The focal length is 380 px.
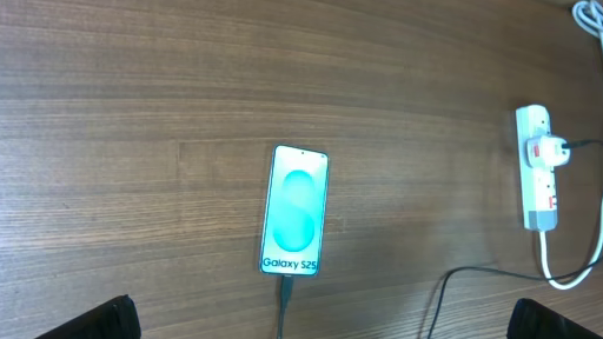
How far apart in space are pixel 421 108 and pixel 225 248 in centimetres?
33.0

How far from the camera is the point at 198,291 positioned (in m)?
0.395

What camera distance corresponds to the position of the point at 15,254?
1.130 ft

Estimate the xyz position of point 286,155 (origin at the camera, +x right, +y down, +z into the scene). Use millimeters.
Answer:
(-16, -15, 445)

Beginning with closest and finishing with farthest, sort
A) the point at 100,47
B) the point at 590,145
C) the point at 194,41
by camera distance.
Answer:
the point at 100,47 < the point at 194,41 < the point at 590,145

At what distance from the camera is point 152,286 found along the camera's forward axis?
0.380 meters

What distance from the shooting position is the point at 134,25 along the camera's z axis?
40.5cm

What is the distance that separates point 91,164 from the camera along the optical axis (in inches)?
14.75

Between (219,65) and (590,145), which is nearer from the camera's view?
(219,65)

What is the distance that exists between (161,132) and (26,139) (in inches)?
4.45

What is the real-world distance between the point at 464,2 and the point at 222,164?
1.538 ft

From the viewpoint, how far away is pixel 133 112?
0.395 m

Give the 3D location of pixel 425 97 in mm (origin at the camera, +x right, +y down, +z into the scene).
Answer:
(180, -105, 543)

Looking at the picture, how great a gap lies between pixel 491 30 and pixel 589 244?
0.428 meters

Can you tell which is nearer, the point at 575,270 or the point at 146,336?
the point at 146,336

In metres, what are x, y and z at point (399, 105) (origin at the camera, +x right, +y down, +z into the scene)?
(0.137, -0.089, 0.524)

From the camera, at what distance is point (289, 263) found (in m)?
0.429

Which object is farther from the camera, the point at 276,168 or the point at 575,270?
the point at 575,270

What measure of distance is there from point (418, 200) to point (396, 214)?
0.043 m

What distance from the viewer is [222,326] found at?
15.72 inches

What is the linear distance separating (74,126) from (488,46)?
592mm

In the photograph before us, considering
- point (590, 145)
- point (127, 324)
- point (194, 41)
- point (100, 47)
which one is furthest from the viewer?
point (590, 145)

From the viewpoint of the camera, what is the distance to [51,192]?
36.0 cm
